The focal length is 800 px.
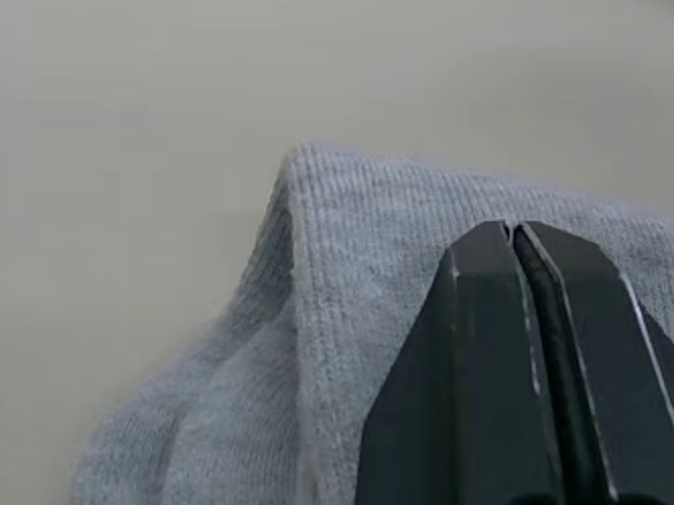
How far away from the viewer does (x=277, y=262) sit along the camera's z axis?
12.1 centimetres

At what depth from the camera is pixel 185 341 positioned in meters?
0.13

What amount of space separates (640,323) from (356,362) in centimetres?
3.3

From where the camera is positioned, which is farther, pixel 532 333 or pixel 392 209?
pixel 392 209

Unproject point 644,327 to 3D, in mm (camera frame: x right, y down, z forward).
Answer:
(27, 7, 68)

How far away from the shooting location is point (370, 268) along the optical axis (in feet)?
0.33

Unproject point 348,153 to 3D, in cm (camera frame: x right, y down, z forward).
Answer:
(0.2, -1.5, 11.8)

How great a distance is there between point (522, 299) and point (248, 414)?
0.05 m

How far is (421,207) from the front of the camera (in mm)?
112

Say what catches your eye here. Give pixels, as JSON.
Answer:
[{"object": "socks", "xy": [384, 368]}]

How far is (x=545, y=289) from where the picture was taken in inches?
2.86

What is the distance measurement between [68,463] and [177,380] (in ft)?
0.06

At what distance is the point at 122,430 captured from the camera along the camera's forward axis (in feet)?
0.36

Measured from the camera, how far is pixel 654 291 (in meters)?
0.11

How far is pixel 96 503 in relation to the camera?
0.341 feet
